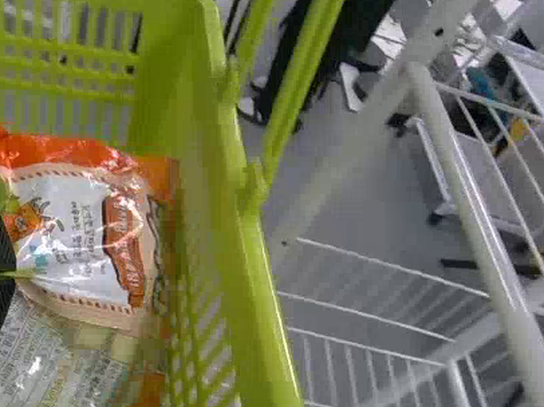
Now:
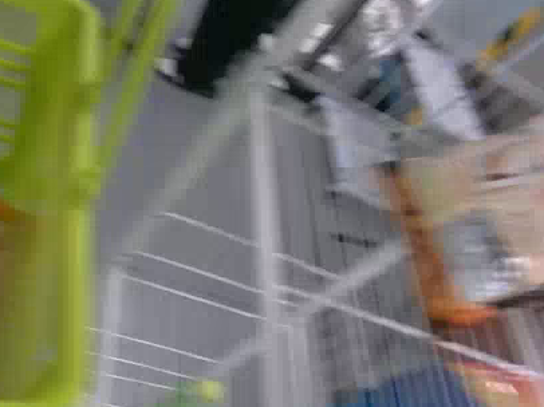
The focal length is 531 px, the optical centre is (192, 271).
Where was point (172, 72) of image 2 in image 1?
[250, 111]
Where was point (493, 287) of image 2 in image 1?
out of view
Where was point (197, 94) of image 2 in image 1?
hidden
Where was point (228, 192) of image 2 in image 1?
[325, 226]
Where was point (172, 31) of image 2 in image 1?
[249, 72]
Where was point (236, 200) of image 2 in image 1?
[334, 233]
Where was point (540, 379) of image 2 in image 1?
out of view
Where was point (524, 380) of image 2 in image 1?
out of view
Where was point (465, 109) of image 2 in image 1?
out of view
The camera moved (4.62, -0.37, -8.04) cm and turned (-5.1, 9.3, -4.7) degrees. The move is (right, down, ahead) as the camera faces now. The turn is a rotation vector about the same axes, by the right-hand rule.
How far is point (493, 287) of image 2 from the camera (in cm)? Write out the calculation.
Match in image 1: out of view, so can't triangulate
Estimated depth ~ 33.6 cm
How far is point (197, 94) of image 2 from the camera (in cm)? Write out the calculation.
Match in image 1: hidden, so can't triangulate
Estimated depth ~ 210.9 cm
